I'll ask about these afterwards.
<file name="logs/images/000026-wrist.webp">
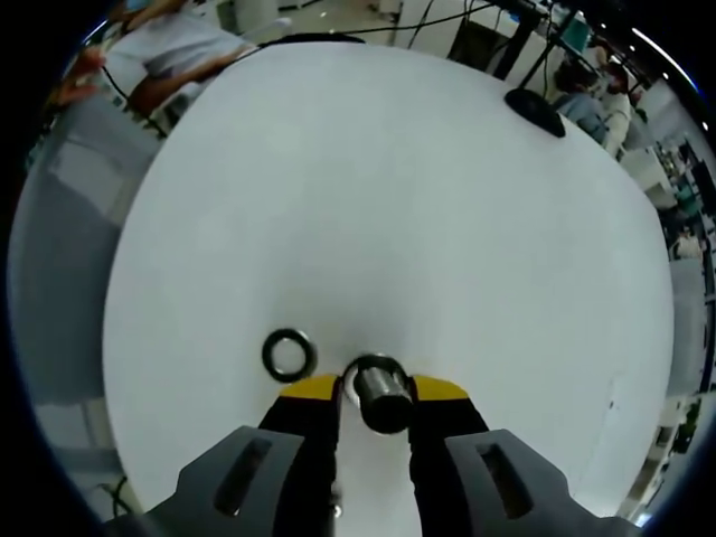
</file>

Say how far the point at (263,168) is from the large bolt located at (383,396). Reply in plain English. ~0.174 meters
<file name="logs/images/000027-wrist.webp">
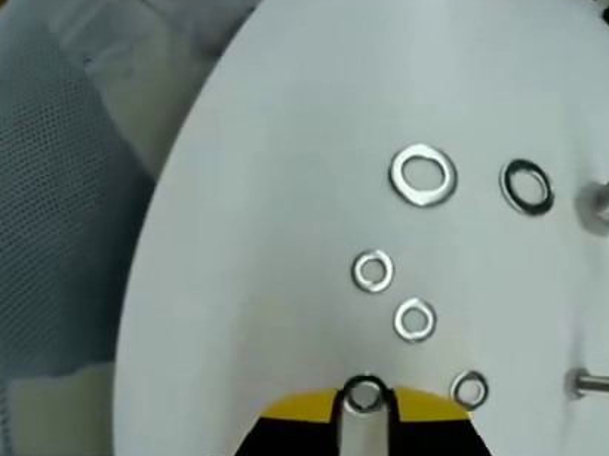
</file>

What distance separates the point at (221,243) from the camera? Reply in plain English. Roughly 0.154 meters from the viewpoint.
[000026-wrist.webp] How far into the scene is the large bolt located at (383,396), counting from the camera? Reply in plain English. Depth: 0.074 meters.
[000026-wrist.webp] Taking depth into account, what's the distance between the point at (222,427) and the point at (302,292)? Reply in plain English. Approximately 0.115 meters.
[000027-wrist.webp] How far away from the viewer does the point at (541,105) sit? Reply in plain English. Roughly 0.156 meters from the viewpoint.
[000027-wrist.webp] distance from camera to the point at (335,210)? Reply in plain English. I'd estimate 0.150 meters.
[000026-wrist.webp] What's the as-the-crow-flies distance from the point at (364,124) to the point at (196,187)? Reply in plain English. approx 0.154 meters
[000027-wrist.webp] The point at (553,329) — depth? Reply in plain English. Estimated at 0.111 meters.
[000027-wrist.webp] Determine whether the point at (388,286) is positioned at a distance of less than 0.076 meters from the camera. nope
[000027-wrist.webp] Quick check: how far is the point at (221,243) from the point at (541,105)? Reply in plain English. My estimate is 0.218 meters.
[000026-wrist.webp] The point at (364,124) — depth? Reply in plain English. It's roughly 0.178 meters from the lens.
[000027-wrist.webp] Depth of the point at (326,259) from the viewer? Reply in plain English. 0.142 meters from the camera.
